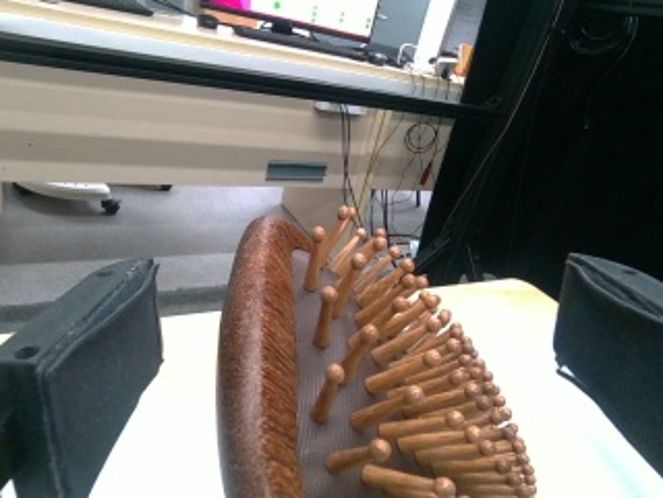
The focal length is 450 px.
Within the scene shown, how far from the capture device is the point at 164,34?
1.07m

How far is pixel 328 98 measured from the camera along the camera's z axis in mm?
1023

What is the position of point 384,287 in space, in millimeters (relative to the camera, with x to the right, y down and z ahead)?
(10, 7, 83)

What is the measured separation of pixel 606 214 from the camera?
129.1cm

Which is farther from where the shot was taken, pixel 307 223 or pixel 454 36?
pixel 454 36

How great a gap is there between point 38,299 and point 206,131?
656mm

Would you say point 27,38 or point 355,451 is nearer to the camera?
point 355,451

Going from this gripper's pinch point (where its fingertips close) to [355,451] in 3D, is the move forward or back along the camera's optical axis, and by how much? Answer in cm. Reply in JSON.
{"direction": "back", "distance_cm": 4.4}

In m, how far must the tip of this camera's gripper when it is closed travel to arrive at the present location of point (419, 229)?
1.97

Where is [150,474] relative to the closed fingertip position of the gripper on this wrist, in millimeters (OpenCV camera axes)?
(-101, 112, 118)

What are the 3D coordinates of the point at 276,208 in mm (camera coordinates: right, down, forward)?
(-255, -186, 2062)

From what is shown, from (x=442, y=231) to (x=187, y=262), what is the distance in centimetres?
86.2

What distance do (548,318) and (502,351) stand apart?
0.365 ft

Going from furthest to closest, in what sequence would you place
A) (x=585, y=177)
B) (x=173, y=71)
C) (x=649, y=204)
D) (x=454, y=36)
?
(x=454, y=36), (x=585, y=177), (x=649, y=204), (x=173, y=71)

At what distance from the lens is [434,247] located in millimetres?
1497

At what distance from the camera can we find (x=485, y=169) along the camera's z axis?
4.367 feet

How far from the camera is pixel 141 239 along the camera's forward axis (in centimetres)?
157.0

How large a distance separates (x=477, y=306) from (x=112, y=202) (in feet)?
5.13

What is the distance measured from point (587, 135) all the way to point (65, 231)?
5.547 feet

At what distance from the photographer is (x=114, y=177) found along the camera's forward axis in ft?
3.98

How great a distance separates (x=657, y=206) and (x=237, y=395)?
55.10 inches

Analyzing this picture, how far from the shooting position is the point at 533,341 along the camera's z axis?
443 mm

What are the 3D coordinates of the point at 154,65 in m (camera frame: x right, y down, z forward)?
(-0.334, -0.345, 0.824)

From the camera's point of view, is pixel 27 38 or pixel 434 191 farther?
pixel 434 191

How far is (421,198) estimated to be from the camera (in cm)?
214.8

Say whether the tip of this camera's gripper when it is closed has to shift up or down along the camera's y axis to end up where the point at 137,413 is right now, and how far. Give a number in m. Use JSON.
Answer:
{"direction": "down", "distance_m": 0.092}

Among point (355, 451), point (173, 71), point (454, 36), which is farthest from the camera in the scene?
point (454, 36)
